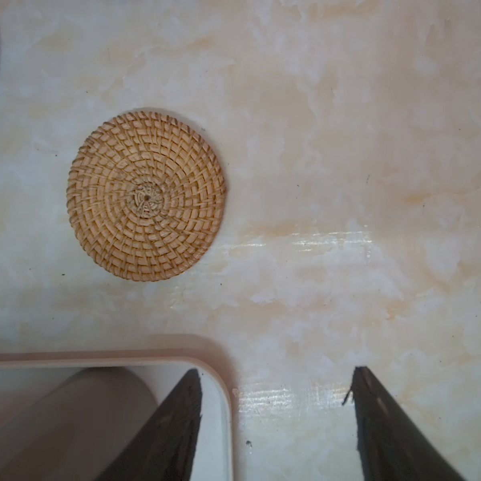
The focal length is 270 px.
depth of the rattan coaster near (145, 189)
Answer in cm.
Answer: Its depth is about 18.3 cm.
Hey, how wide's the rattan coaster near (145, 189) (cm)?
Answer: Around 10.7 cm, I'd say.
